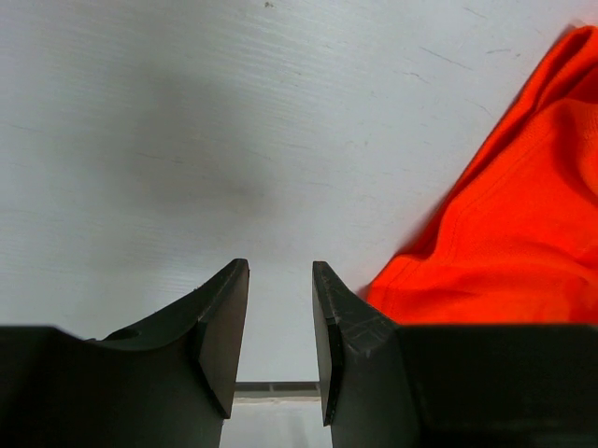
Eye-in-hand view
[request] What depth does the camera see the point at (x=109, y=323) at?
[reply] 24.0 centimetres
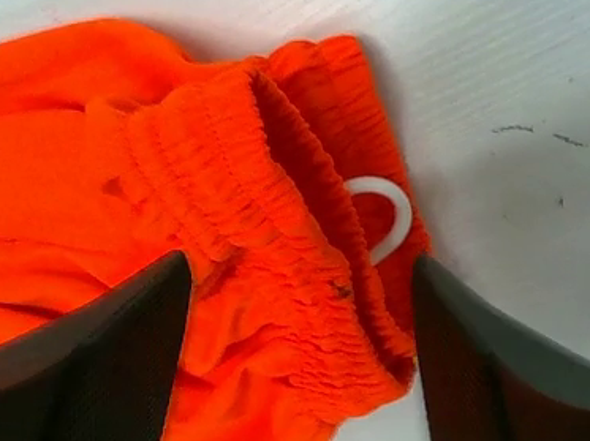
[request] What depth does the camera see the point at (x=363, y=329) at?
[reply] 23.8 centimetres
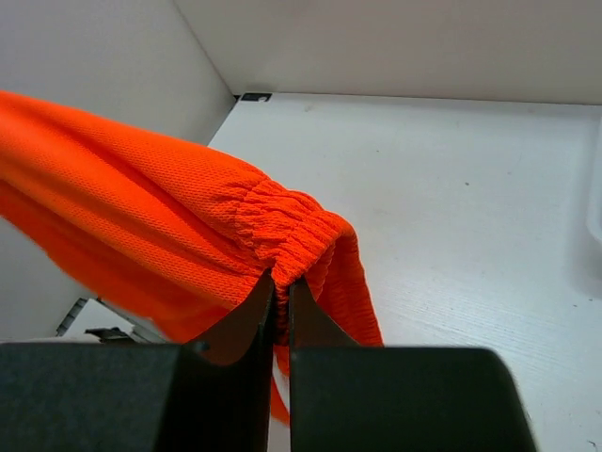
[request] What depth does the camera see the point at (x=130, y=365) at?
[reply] 3.3 centimetres
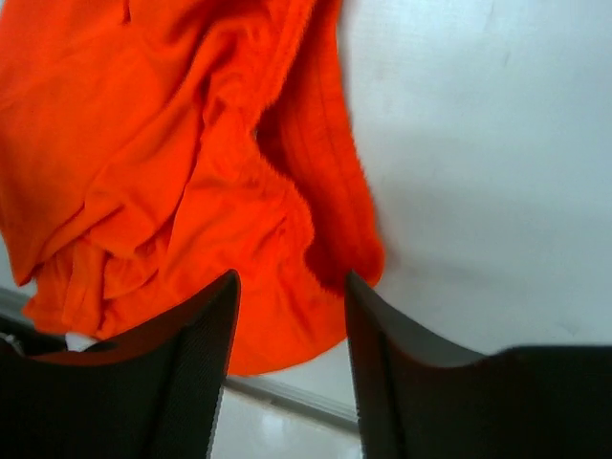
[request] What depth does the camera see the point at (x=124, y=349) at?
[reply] 7.2 centimetres
